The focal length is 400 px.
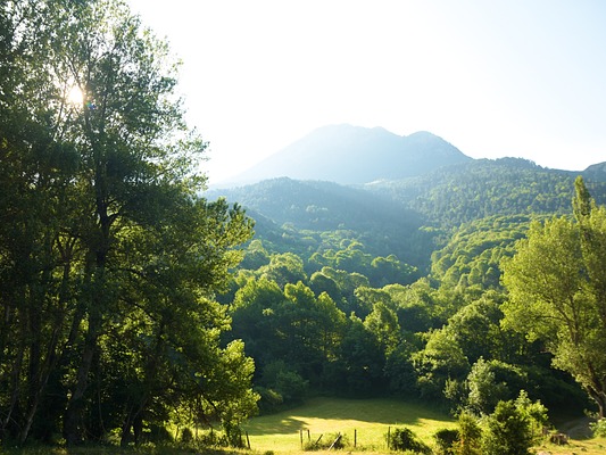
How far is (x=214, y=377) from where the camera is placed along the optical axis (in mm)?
16398

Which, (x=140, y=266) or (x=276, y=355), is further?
(x=276, y=355)

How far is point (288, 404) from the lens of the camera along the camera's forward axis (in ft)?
179

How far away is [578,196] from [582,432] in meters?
19.2

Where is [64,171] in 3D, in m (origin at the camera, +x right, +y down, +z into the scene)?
(-7.77, -1.82, 12.54)

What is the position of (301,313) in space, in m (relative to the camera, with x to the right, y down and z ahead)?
(-0.31, 14.44, 67.02)

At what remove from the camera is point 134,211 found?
49.8 feet

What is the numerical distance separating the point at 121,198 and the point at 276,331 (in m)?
55.8

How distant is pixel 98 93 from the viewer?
15699 mm

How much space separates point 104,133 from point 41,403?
11.1m

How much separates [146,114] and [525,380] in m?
49.6

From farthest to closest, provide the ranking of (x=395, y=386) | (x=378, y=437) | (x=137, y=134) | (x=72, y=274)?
(x=395, y=386) > (x=378, y=437) > (x=137, y=134) > (x=72, y=274)

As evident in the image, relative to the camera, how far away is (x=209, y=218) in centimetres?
1729

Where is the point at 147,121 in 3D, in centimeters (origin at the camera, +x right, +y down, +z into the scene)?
(-652, -443, 1630)

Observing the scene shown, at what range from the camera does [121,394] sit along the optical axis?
56.0 ft

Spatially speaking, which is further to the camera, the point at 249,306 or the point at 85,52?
the point at 249,306

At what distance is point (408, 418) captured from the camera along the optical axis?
152ft

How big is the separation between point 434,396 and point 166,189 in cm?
5008

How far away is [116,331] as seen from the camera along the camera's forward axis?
53.7 ft

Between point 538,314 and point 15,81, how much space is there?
35297 mm

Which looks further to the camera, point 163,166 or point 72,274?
point 163,166

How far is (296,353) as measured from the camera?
6659cm

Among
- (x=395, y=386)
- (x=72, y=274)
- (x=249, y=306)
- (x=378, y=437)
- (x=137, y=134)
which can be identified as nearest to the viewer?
(x=72, y=274)
